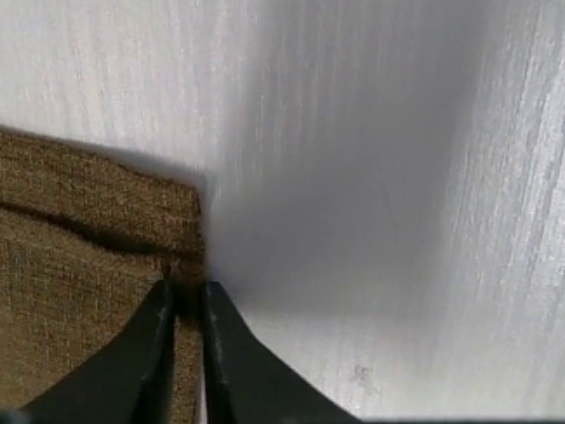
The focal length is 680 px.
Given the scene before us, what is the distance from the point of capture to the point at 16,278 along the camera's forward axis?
0.16 m

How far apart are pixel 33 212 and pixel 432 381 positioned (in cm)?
9.4

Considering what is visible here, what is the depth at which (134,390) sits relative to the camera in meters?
0.09

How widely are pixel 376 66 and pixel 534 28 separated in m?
0.03

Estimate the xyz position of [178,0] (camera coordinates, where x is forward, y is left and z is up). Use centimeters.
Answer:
(12.0, 1.9, 3.8)

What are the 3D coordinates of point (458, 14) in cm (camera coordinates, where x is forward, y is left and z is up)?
(11.1, -2.7, 3.1)

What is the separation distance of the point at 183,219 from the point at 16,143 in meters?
0.04

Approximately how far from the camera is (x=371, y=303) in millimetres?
141

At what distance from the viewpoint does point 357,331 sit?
0.15m

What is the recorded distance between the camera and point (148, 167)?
0.14 metres

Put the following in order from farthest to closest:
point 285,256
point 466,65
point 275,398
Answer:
point 285,256 > point 466,65 > point 275,398

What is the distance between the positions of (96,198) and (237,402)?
0.246 feet

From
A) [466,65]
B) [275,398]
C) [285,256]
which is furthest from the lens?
[285,256]

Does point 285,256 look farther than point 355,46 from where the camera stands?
Yes

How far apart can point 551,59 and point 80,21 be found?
0.270 ft

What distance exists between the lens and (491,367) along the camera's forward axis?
0.466ft

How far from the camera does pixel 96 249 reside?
0.481 ft

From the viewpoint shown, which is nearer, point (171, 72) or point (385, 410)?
point (171, 72)

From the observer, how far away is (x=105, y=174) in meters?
0.14

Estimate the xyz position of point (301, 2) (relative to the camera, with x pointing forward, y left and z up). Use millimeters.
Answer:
(115, -3, 35)

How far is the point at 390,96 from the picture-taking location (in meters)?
0.12

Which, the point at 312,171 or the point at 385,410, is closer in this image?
the point at 312,171

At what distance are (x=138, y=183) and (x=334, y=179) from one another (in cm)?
4.0
